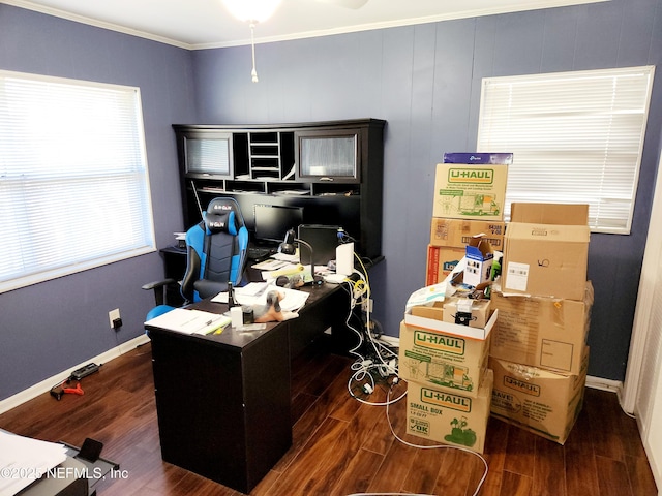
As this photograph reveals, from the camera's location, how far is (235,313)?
6.95 feet

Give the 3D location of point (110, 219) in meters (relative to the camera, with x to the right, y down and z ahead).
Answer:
(-1.83, -0.24, 3.54)

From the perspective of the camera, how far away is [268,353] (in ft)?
7.10

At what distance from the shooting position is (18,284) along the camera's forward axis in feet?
9.42

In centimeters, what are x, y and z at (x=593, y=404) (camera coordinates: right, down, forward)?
(175, 105, 285)

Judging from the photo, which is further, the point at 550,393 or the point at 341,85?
the point at 341,85

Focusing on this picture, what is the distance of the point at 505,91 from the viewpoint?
3.04 m

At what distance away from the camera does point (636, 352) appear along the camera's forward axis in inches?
106

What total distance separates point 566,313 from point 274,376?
1583 millimetres

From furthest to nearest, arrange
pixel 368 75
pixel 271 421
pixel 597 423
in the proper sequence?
1. pixel 368 75
2. pixel 597 423
3. pixel 271 421

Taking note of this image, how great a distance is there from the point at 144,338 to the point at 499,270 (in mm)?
3030

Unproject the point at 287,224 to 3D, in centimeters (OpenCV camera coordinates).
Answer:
(-38, -20, 366)

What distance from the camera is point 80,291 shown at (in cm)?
326

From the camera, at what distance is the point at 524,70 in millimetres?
2916

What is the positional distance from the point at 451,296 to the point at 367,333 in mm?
1184

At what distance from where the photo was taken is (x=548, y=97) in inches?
115

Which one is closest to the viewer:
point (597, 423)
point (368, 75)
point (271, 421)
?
point (271, 421)

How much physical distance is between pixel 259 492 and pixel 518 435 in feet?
5.03

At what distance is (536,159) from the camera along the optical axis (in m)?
3.04

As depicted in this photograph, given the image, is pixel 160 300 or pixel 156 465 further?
pixel 160 300

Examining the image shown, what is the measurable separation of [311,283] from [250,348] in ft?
2.85

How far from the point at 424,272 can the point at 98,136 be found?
2822 mm

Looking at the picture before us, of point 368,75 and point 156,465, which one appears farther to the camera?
point 368,75
